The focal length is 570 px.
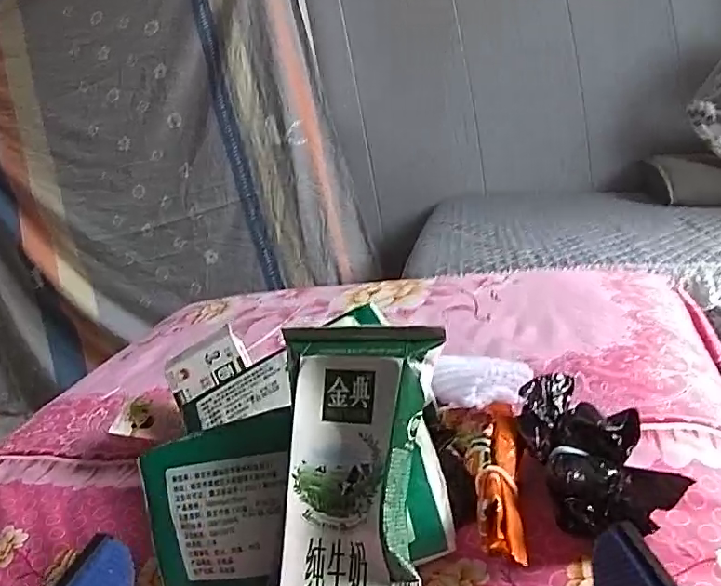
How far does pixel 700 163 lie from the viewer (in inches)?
63.72

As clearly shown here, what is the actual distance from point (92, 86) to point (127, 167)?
0.991 ft

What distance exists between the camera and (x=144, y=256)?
1739 mm

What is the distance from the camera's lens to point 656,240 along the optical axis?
4.116 feet

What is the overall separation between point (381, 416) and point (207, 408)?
0.161m

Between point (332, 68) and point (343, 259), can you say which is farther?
point (332, 68)

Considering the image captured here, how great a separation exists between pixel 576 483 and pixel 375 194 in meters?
1.885

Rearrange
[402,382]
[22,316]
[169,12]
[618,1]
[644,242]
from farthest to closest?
[22,316]
[618,1]
[169,12]
[644,242]
[402,382]

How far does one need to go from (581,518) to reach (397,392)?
0.120 m

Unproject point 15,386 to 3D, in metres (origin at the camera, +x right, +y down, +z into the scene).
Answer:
(-1.414, 0.337, 2.016)

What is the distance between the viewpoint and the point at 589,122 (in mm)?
1883

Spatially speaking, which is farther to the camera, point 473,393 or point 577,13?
point 577,13

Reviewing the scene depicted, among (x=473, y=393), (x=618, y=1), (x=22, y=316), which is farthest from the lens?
(x=22, y=316)

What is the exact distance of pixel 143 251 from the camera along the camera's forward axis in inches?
68.36

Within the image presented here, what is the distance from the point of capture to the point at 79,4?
1.509 meters

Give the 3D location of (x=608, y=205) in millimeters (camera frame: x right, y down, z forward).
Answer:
(783, -298, 1690)

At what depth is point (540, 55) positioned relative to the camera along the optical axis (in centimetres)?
184.1

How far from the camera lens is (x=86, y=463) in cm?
47.4

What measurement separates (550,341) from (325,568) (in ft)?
1.121

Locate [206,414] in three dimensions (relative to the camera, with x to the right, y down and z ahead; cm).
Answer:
(-10.5, 8.1, 37.2)

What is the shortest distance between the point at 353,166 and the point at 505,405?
5.953 ft

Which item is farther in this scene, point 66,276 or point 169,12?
point 66,276

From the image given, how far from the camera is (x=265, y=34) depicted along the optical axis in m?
1.482
